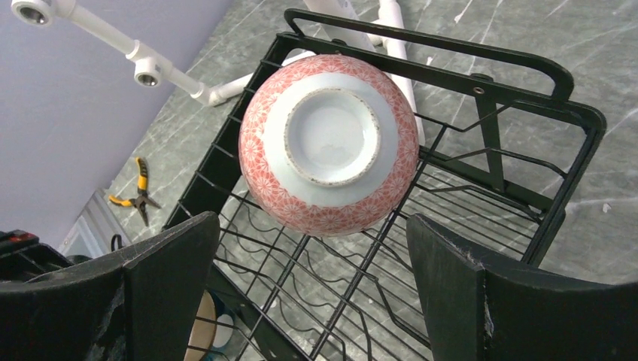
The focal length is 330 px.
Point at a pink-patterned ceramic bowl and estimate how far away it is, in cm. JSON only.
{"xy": [329, 142], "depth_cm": 15.9}
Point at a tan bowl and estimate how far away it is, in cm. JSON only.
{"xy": [202, 331], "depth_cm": 40.5}
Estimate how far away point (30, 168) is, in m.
0.628
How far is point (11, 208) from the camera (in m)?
0.641
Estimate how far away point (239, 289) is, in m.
0.472
